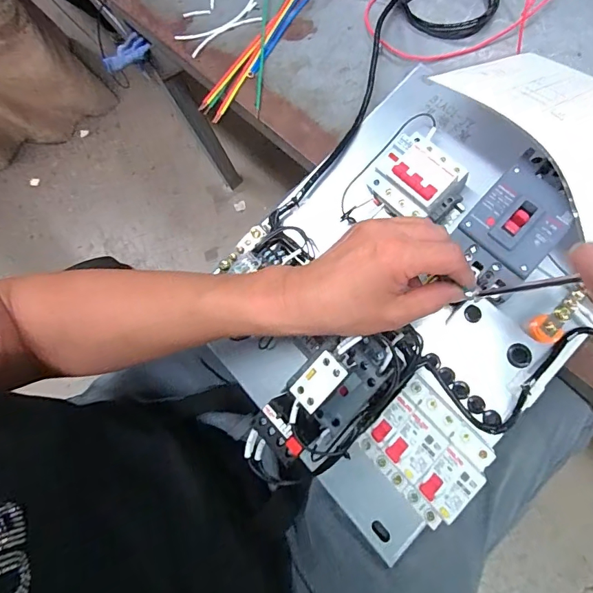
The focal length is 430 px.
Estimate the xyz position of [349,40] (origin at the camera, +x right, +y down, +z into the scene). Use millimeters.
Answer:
(72, -357, 534)

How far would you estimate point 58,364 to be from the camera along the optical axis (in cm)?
39.2

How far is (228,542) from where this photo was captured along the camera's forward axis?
1.398 feet

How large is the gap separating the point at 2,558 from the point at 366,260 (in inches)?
9.55

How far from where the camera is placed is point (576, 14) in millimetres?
490

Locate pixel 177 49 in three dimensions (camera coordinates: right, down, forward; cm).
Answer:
(-16.9, -35.3, 57.4)

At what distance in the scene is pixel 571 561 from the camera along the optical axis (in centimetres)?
88.2

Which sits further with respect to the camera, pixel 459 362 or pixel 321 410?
pixel 459 362

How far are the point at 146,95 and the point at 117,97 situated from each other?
0.09 m

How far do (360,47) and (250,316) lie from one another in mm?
417

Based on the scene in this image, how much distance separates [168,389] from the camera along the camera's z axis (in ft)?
1.65

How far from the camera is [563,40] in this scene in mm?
487

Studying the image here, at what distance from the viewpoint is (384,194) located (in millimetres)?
412

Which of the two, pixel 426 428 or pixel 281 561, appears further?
pixel 281 561

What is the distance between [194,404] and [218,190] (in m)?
0.85

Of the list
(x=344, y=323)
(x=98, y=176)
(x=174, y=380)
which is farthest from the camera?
(x=98, y=176)

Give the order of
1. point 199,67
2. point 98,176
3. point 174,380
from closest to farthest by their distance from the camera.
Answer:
point 174,380 → point 199,67 → point 98,176

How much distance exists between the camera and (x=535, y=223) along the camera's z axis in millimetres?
346

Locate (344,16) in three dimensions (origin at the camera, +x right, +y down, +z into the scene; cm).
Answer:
(6.7, -40.4, 54.5)

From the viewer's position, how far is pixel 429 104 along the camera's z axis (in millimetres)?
451

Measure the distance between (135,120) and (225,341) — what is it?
1.10 meters

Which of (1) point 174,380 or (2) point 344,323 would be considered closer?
(2) point 344,323

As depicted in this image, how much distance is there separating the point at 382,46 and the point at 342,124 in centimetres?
12.9
